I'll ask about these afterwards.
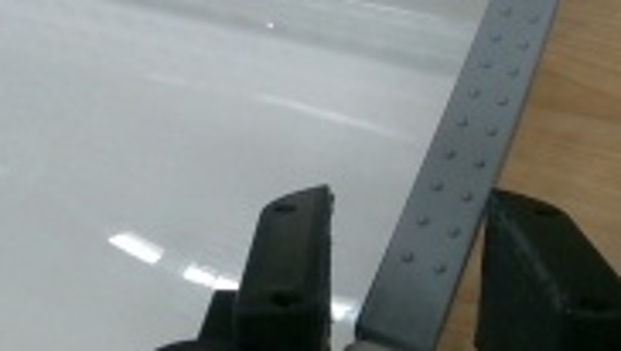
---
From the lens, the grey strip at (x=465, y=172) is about 10.3cm away.
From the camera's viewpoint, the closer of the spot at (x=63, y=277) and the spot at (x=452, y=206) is the spot at (x=452, y=206).
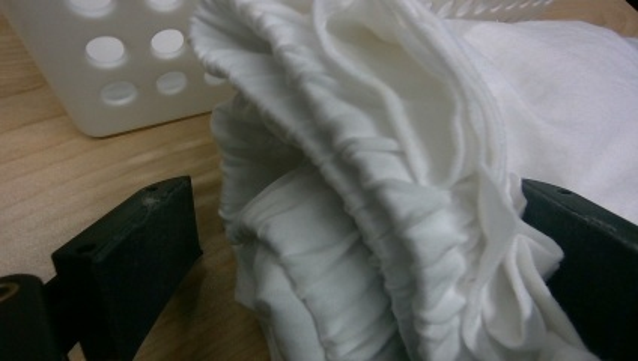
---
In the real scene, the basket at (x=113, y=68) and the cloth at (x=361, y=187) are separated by 7.6cm, point to point.
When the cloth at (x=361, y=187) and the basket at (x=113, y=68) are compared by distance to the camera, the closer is the cloth.
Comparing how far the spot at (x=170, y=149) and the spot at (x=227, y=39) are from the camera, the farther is the spot at (x=170, y=149).
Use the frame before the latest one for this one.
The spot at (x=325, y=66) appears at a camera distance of 23.1cm.
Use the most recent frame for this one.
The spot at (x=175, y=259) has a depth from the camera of 7.7cm.
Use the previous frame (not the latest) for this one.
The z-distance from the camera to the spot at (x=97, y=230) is 21.3cm.
